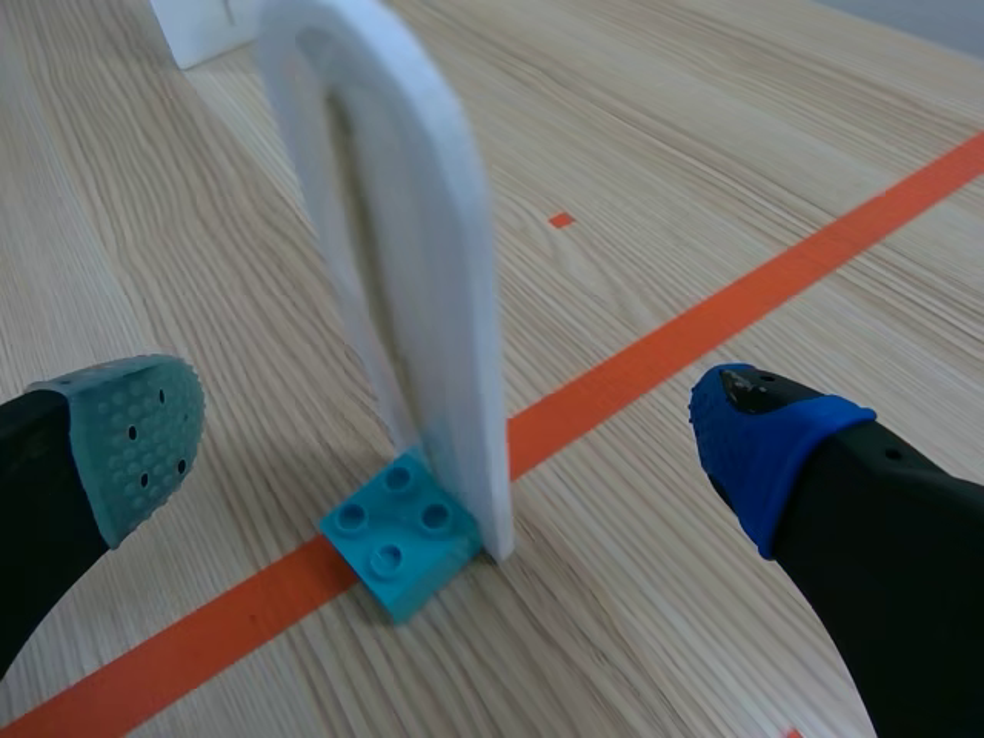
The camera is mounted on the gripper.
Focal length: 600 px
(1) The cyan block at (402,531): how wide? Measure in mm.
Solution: roughly 32 millimetres
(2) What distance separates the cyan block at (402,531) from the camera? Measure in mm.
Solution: 165 millimetres from the camera.
